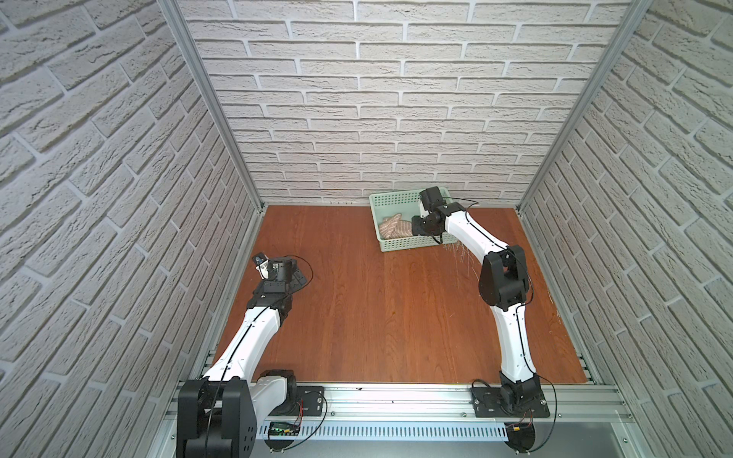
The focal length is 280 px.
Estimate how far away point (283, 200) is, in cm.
126.4
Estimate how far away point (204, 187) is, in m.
0.876
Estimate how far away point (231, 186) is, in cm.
105.3
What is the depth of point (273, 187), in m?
1.199
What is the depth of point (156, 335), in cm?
69.4
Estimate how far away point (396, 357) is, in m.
0.833
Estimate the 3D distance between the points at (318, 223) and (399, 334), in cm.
56.2
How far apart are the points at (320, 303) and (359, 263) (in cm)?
20.4
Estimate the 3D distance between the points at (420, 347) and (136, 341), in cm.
72.8
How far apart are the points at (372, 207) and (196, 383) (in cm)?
81.5
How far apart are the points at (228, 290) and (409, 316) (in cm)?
66.8
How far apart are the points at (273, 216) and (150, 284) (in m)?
0.583
